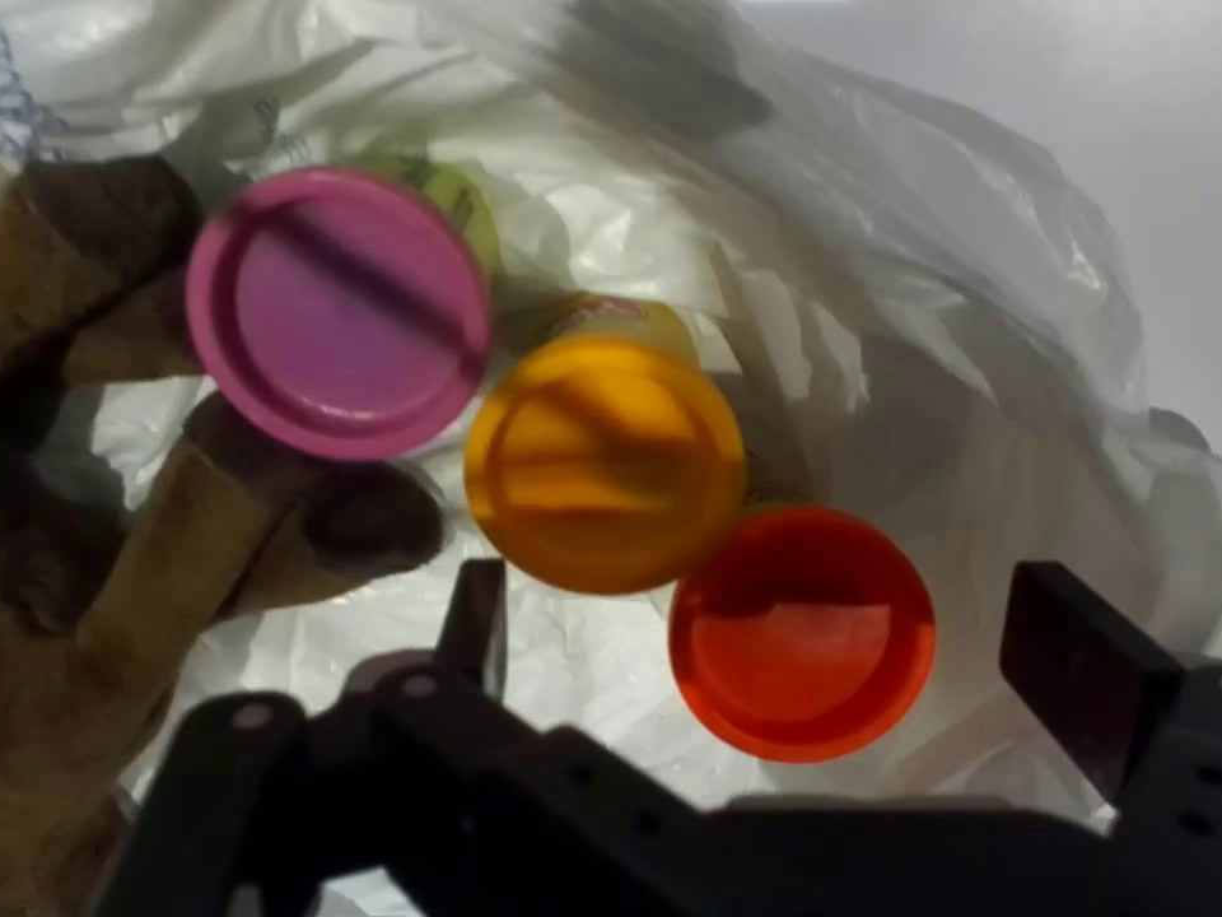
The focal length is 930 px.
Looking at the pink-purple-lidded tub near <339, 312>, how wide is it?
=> 2.0 inches.
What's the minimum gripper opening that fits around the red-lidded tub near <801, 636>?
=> 2.0 inches.
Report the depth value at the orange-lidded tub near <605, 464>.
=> 6.7 inches.
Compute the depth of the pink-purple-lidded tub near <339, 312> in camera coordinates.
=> 6.3 inches.
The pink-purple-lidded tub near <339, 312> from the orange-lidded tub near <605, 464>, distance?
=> 2.1 inches.
